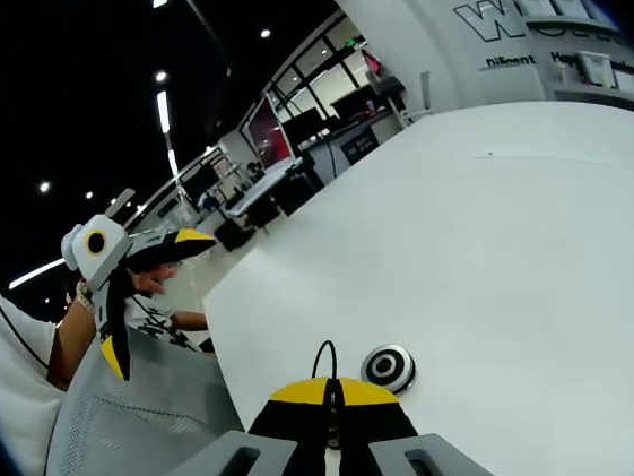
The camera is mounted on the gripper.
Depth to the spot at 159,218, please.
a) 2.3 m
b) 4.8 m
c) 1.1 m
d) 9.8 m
b) 4.8 m
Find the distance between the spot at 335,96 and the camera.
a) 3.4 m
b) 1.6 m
a) 3.4 m
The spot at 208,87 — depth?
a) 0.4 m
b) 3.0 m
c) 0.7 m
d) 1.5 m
b) 3.0 m
